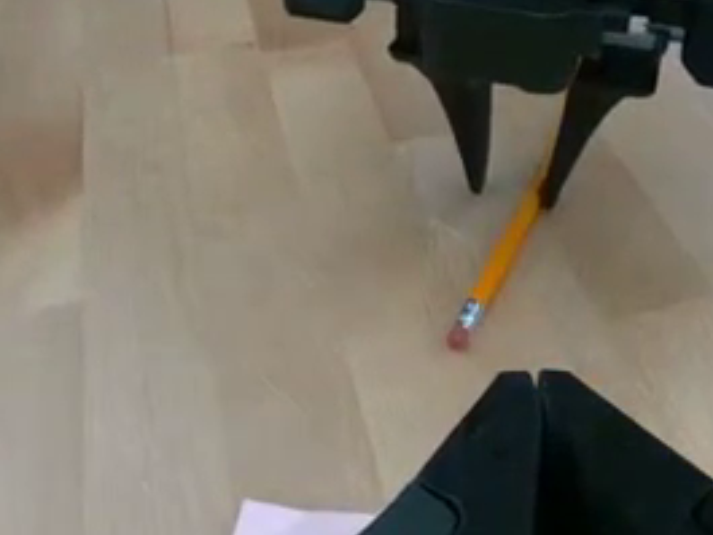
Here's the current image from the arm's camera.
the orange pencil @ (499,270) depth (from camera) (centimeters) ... 33
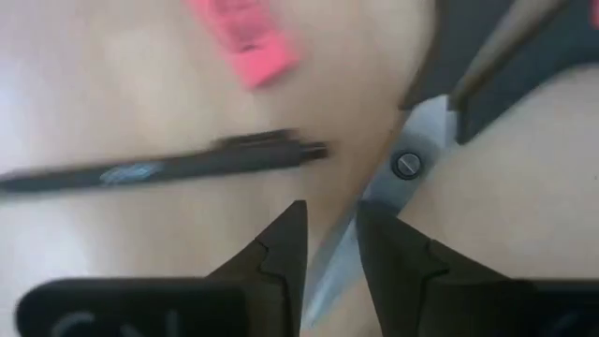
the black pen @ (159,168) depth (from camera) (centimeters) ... 11
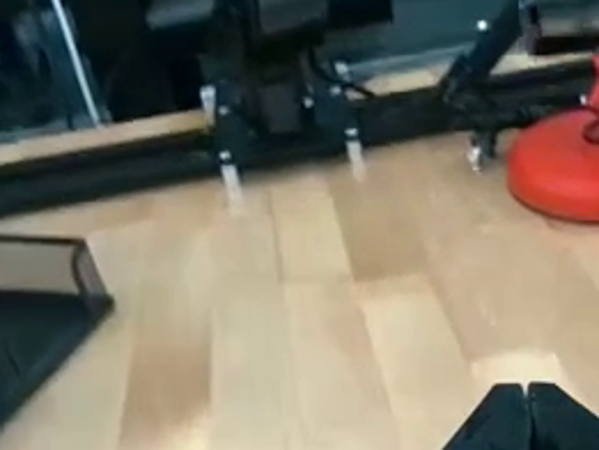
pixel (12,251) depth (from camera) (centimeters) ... 52
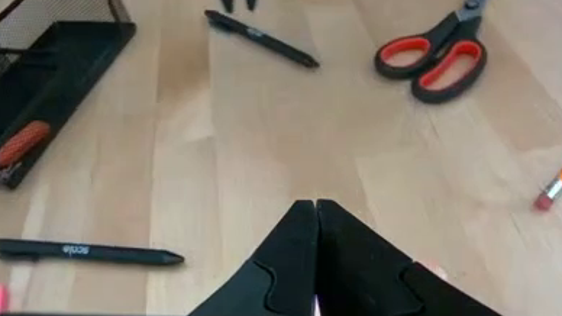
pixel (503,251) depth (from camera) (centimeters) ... 26
